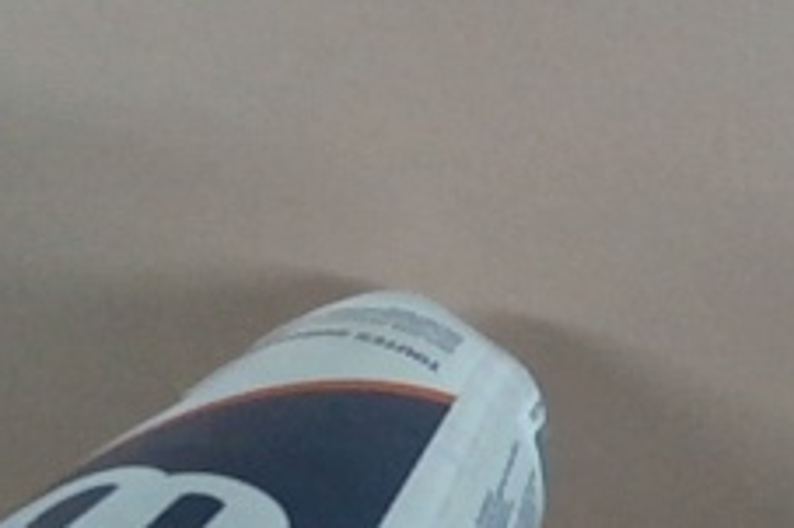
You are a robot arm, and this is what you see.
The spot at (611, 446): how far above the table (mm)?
about 0mm

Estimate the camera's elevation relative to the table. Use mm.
about 342mm

